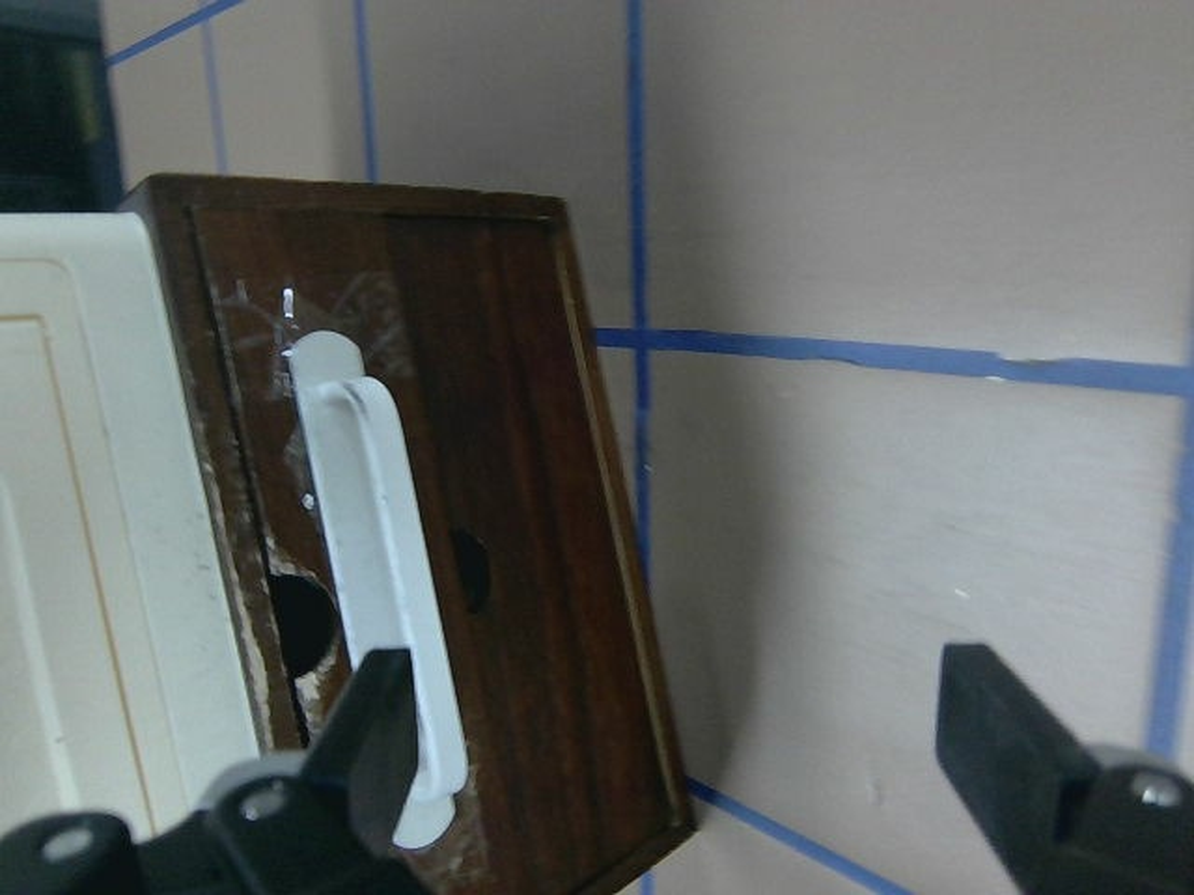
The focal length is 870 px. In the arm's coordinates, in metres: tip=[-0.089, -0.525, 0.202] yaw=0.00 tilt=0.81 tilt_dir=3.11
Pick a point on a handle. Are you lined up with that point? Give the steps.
Handle: at (349, 418)
Where the gripper would land if it went straight down: (1101, 475)
Error right in the image ~ -0.210 m
Error up in the image ~ 0.017 m
Image right, in the arm's axes = (cos(yaw), sin(yaw)) = (cos(0.00), sin(0.00)) = (1.000, 0.000)
Image up, in the arm's axes = (-sin(yaw), cos(yaw)) = (0.000, 1.000)
Move = error right * image right + error up * image up = -0.210 * (1.000, 0.000) + 0.017 * (0.000, 1.000) = (-0.210, 0.017) m
Target = tip + move = (-0.089, -0.525) + (-0.210, 0.017) = (-0.299, -0.508) m
Distance to move = sqrt((-0.210)**2 + 0.017**2) = 0.211 m
Lined up (within 0.02 m)? 0.211 >= 0.02, so no
